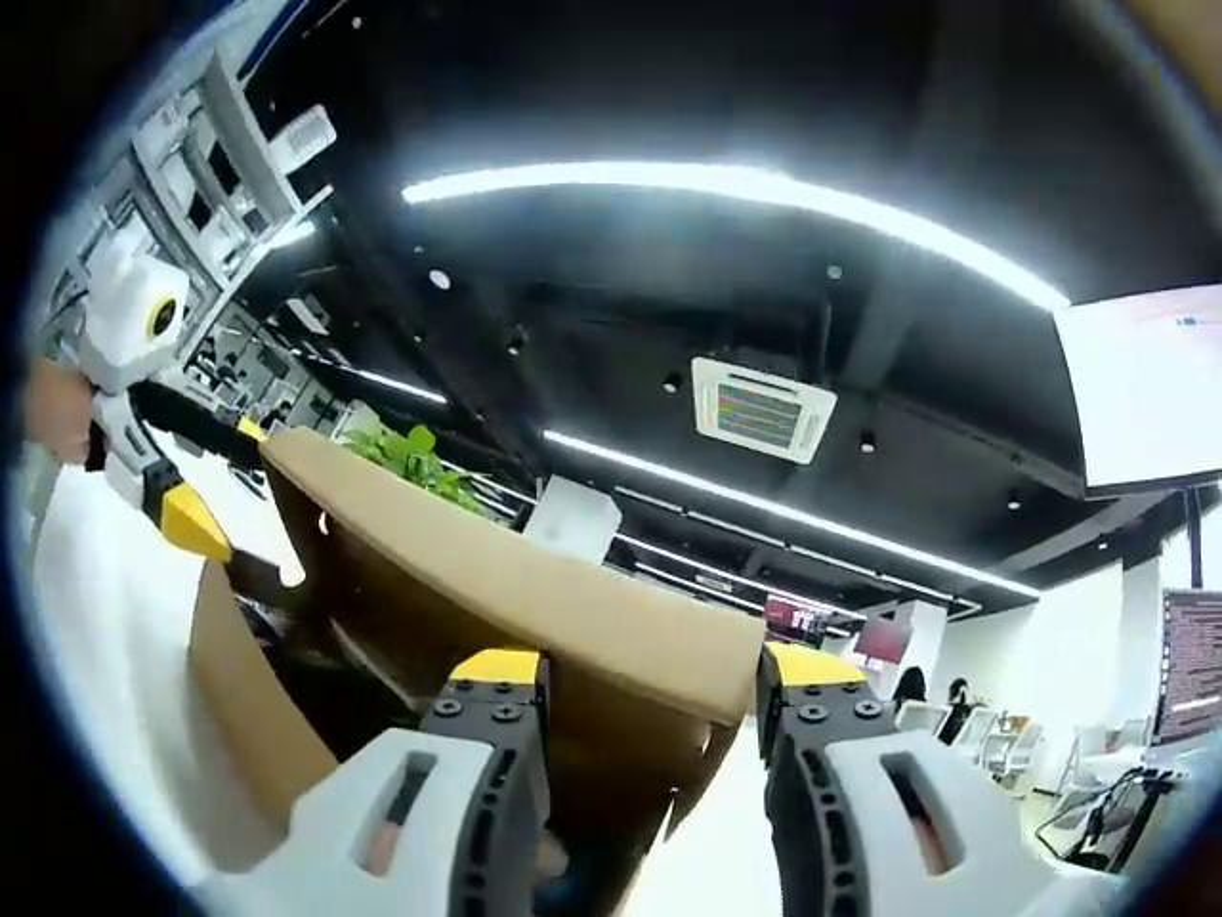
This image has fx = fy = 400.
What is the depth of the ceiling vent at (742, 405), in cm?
276.5
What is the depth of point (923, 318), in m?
1.75
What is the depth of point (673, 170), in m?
1.50
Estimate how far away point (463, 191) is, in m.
1.92
